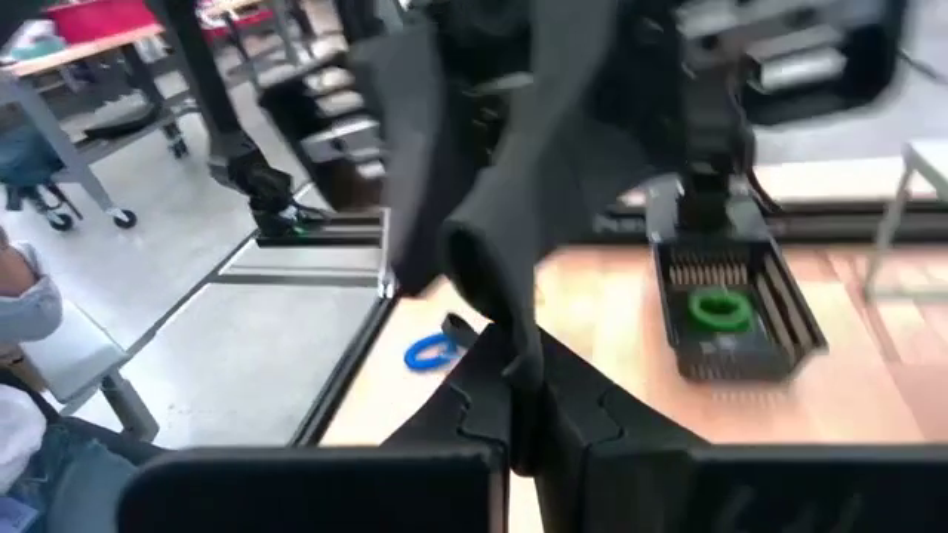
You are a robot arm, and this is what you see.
the black basket camera range:
38 centimetres.
width of the black basket:
13 centimetres.
